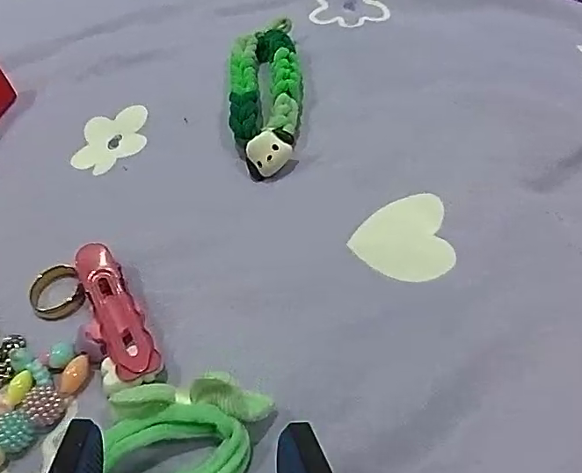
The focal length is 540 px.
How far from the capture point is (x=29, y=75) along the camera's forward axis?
1.024ft

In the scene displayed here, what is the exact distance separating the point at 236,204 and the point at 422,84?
9.8 cm

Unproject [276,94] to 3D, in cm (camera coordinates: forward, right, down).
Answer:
(22.3, -0.5, -6.0)

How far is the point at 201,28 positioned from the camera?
285mm

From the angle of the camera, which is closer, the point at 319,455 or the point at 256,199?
the point at 319,455

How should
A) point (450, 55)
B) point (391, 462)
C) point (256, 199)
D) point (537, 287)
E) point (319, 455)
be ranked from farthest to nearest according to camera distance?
point (450, 55)
point (256, 199)
point (537, 287)
point (391, 462)
point (319, 455)

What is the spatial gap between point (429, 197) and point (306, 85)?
8.4 centimetres

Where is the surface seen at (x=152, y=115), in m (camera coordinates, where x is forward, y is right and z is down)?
(0.250, -0.064, -0.059)

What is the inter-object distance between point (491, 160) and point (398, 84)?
0.06 meters

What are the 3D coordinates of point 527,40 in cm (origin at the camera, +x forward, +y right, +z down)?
(23.2, 11.7, -9.5)

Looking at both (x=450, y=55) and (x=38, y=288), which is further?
(x=450, y=55)

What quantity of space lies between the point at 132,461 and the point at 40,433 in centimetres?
3.6

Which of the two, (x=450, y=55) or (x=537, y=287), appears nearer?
(x=537, y=287)

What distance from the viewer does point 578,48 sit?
220 mm

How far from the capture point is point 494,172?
18.9cm

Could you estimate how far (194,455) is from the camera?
0.452 ft

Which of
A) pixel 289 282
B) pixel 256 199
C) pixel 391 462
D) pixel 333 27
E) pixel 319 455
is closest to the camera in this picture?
pixel 319 455

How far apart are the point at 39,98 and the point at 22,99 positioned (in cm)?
1.9

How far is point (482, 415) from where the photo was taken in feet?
0.44

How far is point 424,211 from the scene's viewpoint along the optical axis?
0.18m

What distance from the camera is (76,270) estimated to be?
18.3 cm

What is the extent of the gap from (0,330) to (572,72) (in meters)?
0.27

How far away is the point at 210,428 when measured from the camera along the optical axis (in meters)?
0.14
